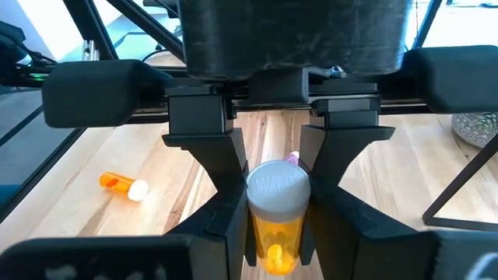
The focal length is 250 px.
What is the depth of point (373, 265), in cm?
5.4
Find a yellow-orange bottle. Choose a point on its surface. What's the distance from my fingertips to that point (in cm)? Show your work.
Where the fingertips would meet: at (278, 183), depth ≈ 10.9 cm
Yellow-orange bottle: at (278, 190), depth ≈ 9.4 cm
Forward = object depth - fingertip depth = 9.4 - 10.9 = -1.5 cm
Right of the fingertips ≈ -0.1 cm
Down from the fingertips ≈ 0.0 cm
Total distance = sqrt(forward^2 + right^2 + down^2) = sqrt((-1.5)^2 + (-0.1)^2 + 0.0^2) = 1.5 cm
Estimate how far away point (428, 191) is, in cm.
31.7
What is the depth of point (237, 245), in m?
0.07
